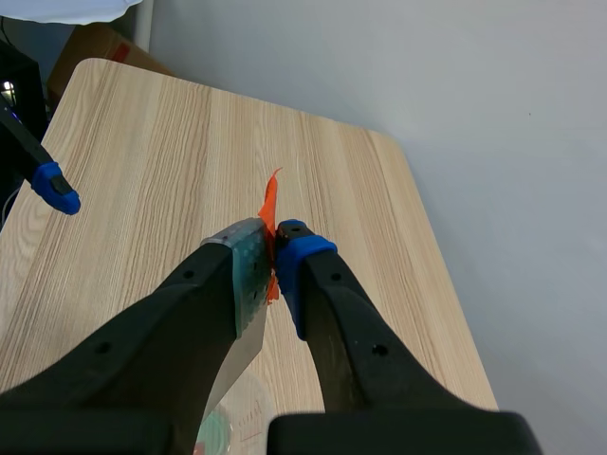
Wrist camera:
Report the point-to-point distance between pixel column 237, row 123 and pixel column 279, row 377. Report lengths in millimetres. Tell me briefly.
approx 413 mm
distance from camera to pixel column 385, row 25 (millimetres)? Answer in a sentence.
I'd estimate 667 mm.
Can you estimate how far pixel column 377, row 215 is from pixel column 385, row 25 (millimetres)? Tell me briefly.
Looks like 350 mm.
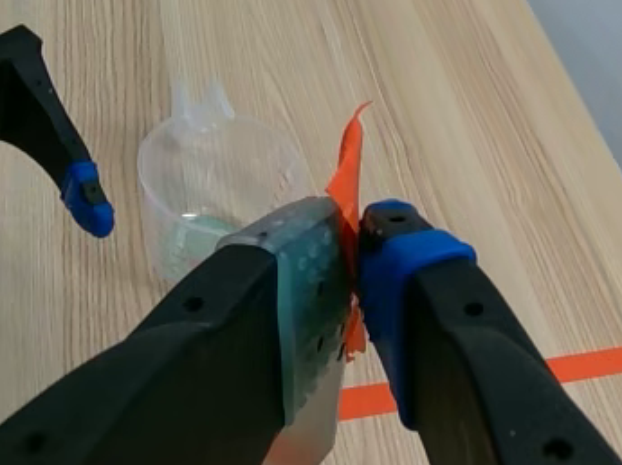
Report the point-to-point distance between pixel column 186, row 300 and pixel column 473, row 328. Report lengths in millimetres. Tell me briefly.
approx 37 mm
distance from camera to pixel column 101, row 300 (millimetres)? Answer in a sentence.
I'd estimate 449 mm.
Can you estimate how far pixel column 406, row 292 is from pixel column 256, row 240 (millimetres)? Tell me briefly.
Looks like 24 mm.
